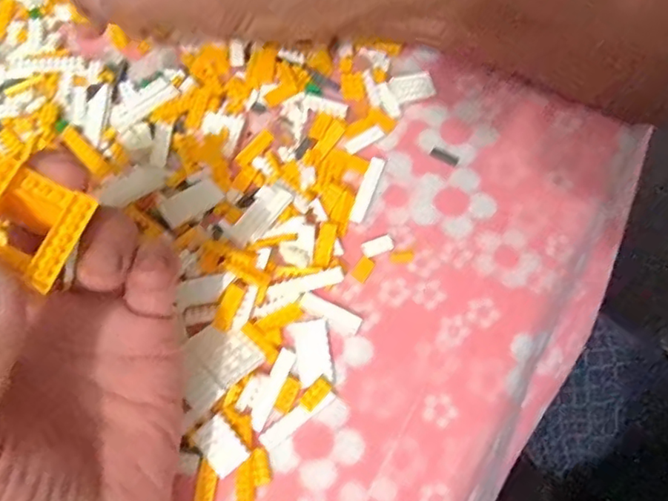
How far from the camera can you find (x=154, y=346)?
227mm

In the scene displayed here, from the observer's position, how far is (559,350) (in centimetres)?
41.5

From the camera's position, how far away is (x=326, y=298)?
292 millimetres

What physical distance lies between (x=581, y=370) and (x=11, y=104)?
0.436 metres

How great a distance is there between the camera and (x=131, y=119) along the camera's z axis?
321 millimetres

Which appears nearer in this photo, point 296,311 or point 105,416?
point 105,416

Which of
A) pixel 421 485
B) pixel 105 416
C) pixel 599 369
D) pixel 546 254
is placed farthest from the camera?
pixel 599 369

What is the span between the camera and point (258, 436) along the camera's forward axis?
0.882ft

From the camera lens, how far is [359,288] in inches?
11.65

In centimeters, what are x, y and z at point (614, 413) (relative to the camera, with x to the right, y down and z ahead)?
(21.7, 12.6, 43.7)

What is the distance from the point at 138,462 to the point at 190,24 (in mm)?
187

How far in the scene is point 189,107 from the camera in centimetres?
32.5

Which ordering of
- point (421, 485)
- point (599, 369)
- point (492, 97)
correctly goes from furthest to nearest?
point (599, 369), point (492, 97), point (421, 485)

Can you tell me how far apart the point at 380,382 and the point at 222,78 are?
0.192 meters

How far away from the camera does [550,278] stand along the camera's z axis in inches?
11.93

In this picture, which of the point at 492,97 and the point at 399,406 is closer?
the point at 399,406

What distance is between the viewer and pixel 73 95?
0.332m

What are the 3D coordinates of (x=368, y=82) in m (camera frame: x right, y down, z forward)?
(0.020, -0.097, 0.334)

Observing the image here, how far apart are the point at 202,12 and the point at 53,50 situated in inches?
5.11

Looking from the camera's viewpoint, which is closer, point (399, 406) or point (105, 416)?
point (105, 416)

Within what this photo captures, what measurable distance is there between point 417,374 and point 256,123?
0.168 m

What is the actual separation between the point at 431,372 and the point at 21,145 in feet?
0.823

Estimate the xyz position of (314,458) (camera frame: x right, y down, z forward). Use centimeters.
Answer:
(-0.9, 9.7, 26.8)
